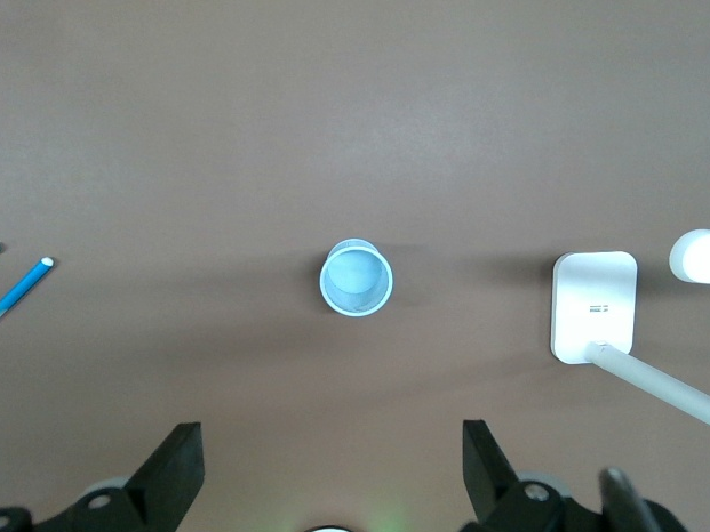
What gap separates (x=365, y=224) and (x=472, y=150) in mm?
184

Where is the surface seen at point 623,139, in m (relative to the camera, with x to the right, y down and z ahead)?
(0.384, -0.181, 0.621)

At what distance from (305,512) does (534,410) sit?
39.6cm

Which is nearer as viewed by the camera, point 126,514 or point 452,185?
point 126,514

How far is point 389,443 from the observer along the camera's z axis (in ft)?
2.252

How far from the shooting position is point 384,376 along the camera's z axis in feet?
2.196

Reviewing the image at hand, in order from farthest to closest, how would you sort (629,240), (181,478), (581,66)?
(629,240) → (581,66) → (181,478)

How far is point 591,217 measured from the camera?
0.637 meters

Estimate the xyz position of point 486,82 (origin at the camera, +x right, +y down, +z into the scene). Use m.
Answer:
(0.182, -0.254, 0.607)

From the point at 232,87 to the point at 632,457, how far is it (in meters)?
0.831

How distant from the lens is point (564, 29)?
59.7 centimetres

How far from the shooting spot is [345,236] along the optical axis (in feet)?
2.089

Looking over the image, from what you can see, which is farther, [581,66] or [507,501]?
[581,66]

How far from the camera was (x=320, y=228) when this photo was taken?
24.97 inches

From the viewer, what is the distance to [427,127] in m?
0.615

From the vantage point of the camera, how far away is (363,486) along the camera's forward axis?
697mm

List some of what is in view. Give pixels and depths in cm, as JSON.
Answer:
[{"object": "blue cup", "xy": [357, 277], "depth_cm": 63.6}, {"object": "blue marker", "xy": [22, 288], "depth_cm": 62.7}]

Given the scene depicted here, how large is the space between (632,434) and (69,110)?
3.170 feet
